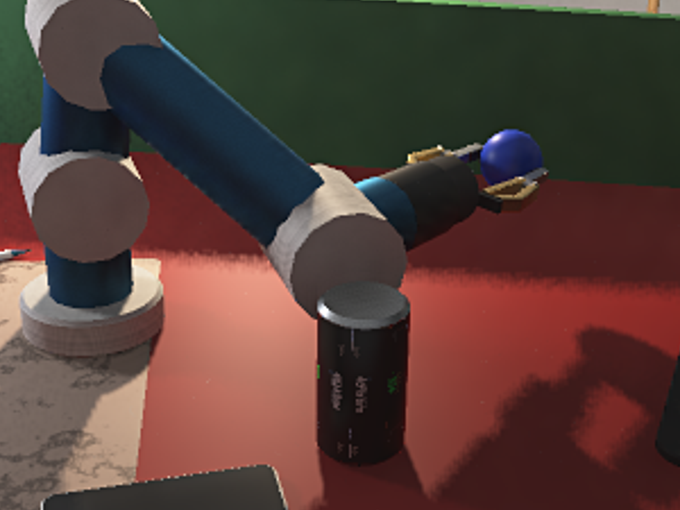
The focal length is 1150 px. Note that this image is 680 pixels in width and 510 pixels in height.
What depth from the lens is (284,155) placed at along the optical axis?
0.870 metres

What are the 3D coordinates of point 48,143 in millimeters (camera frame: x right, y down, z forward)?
(-227, -87, 925)

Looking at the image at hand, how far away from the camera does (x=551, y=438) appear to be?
87.0cm

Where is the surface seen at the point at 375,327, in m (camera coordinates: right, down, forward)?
(0.024, 0.050, 0.785)

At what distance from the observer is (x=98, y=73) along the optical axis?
882 mm

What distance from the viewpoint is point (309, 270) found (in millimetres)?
828

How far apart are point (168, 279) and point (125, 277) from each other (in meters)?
0.115

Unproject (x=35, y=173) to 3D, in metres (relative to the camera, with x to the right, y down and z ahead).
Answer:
(-0.238, -0.064, 0.928)

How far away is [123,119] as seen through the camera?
2.939 feet

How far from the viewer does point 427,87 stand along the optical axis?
1.319 metres

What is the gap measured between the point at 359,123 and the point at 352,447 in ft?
1.964

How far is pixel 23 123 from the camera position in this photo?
140.5 centimetres

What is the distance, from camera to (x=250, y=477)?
0.814m

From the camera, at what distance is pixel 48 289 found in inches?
39.16
